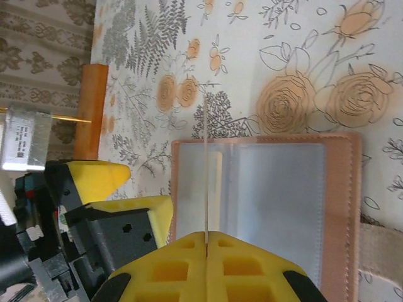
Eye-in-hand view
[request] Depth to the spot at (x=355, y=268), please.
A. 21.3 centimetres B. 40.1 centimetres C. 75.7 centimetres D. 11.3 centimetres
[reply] D
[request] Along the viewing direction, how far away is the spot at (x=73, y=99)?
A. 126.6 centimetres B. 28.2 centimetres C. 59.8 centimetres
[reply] C
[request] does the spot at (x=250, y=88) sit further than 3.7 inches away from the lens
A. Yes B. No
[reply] A
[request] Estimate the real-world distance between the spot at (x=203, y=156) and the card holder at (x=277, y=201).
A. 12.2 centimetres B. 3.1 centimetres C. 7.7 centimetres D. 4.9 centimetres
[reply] C
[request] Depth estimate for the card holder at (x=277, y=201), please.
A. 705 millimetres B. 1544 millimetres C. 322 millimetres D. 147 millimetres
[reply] D
